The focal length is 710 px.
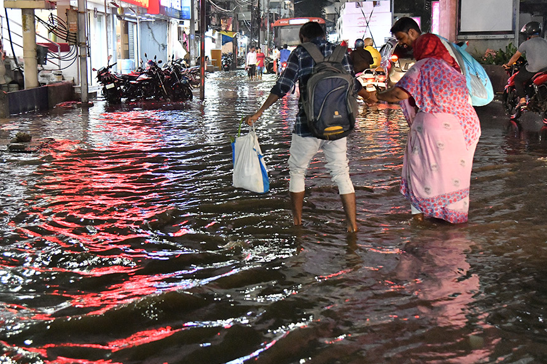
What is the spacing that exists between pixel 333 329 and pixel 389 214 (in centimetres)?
269

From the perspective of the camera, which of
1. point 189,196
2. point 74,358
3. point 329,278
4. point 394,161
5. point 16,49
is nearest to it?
point 74,358

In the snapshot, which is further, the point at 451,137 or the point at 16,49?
the point at 16,49

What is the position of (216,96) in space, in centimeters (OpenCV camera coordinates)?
(-201, -301, 2471)

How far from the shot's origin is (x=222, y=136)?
1235 cm

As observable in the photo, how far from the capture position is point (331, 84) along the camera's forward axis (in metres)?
5.16

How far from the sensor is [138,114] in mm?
17329

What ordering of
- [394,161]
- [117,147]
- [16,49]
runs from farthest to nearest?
1. [16,49]
2. [117,147]
3. [394,161]

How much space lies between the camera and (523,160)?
8995mm

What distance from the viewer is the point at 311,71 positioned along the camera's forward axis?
531 centimetres

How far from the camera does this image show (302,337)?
11.8 feet

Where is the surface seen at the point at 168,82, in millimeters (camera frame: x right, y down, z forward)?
(-3326, -3157, 22256)

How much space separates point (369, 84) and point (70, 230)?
47.3ft

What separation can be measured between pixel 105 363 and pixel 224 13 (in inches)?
3057

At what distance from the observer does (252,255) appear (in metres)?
5.01

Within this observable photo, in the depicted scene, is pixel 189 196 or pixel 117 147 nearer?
pixel 189 196

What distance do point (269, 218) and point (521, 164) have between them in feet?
13.3

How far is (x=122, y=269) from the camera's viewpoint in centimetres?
471

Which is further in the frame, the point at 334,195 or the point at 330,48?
the point at 334,195

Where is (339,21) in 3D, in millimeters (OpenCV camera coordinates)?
(3856, -9392, 41351)

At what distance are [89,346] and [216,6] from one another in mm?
61522

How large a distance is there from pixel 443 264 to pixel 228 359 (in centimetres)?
198

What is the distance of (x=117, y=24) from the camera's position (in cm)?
3539
